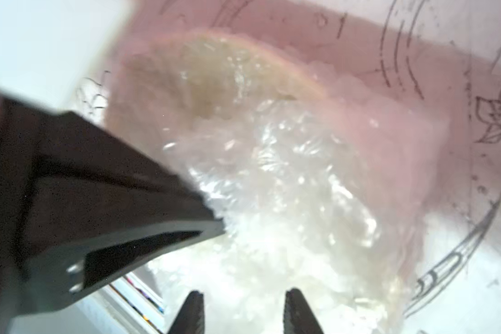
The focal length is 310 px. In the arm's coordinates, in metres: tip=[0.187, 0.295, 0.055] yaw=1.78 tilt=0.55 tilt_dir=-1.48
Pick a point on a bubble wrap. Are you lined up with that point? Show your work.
Bubble wrap: pixel (315, 178)
Where the gripper would land: (288, 243)
Offset right in the picture ≈ 0.007 m
Offset up in the picture ≈ 0.027 m
Picture right, in the arm's axes = (cos(yaw), sin(yaw)) = (cos(1.78), sin(1.78)) = (-0.208, 0.978)
Picture up, in the arm's axes = (-sin(yaw), cos(yaw)) = (-0.978, -0.208)
Move = offset right · picture right + offset up · picture up = 0.007 · (-0.208, 0.978) + 0.027 · (-0.978, -0.208) = (-0.028, 0.001) m
Target = tip + move = (0.187, 0.295) + (-0.028, 0.001) = (0.159, 0.296) m
Distance to move = √((-0.028)² + 0.001²) = 0.028 m
Lined up (within 0.02 m)? 0.028 ≥ 0.02, so no
